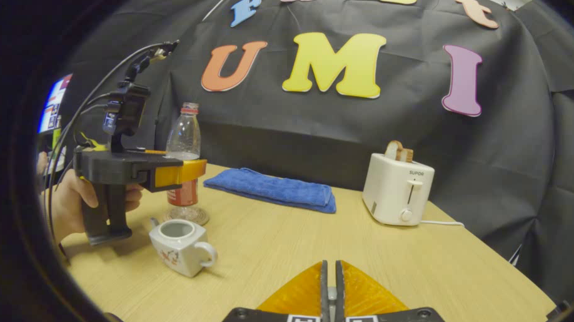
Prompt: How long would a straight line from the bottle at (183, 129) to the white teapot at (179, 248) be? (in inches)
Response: 8.3 inches

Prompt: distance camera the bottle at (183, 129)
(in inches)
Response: 11.9 inches

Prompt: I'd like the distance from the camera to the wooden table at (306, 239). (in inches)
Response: 13.0 inches

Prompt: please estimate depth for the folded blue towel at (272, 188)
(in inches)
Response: 21.0 inches

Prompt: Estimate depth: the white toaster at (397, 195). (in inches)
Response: 14.9 inches

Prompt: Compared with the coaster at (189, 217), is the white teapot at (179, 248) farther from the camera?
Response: no

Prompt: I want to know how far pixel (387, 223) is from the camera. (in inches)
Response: 15.5 inches

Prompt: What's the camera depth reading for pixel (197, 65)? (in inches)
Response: 35.4 inches

